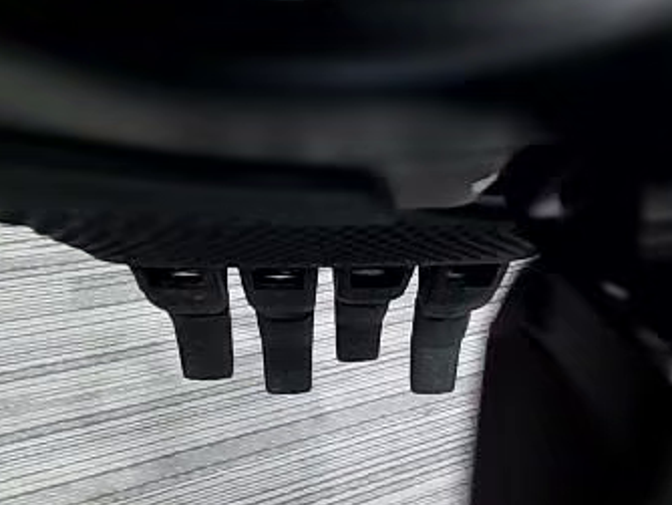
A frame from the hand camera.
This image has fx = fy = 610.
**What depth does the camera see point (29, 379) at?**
Depth: 53.8cm.

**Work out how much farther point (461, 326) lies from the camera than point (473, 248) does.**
Looks like 7.8cm.

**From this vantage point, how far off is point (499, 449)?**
Around 7.1cm.

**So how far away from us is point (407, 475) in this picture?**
The camera is 60.6cm from point (407, 475).

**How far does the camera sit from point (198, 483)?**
Around 54.7cm.

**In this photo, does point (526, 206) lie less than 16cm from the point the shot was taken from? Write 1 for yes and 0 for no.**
1

